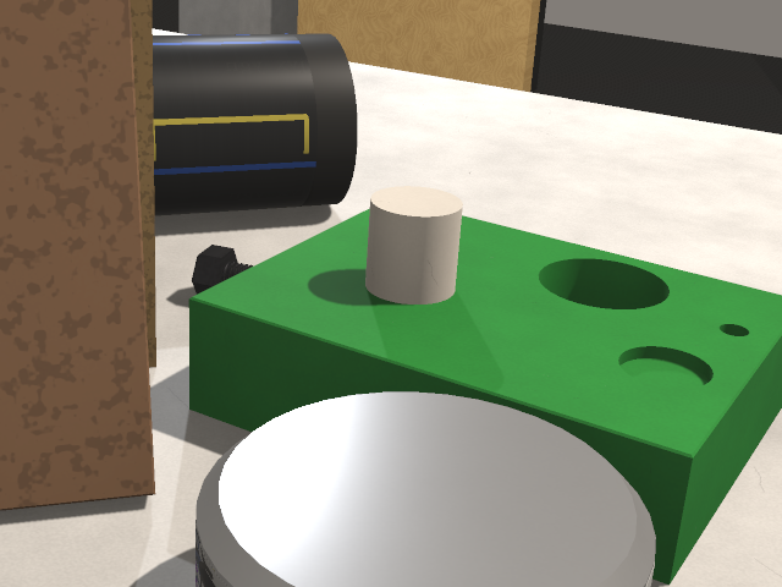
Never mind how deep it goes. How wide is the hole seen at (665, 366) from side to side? About 22 mm.
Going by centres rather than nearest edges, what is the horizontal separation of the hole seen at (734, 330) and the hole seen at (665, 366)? About 32 mm.
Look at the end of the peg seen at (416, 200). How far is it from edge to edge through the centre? About 24 mm.
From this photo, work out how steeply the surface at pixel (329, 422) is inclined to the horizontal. About 0 deg.
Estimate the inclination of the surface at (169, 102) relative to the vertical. About 31 deg.
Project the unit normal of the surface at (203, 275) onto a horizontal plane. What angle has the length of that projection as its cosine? About 30 deg.
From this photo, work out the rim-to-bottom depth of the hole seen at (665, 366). About 3 mm.
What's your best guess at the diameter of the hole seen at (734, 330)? About 7 mm.
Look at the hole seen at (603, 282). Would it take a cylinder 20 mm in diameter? Yes.
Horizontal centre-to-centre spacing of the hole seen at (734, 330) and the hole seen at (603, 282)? About 39 mm.
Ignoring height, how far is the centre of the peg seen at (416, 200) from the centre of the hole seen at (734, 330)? About 84 mm.
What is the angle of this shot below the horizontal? About 23 deg.
